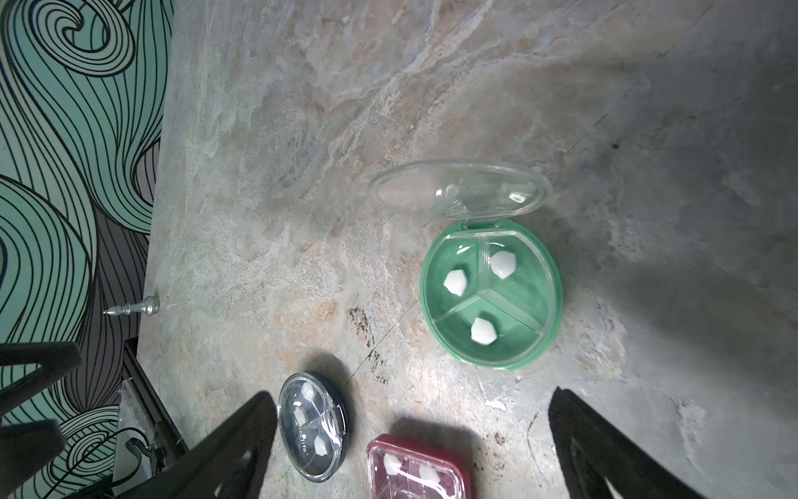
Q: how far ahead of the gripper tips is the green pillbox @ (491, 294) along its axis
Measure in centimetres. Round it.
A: 6 centimeters.
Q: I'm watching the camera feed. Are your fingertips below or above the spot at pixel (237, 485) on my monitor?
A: Above.
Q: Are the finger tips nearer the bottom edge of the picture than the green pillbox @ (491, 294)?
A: Yes.
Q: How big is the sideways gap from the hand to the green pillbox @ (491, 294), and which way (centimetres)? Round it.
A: Right: 5 centimeters.
